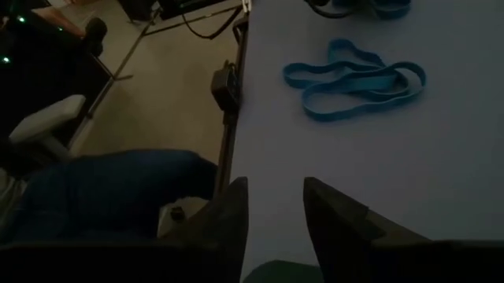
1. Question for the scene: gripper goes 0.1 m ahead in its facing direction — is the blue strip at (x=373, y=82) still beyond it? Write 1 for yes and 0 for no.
1
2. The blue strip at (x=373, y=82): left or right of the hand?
right
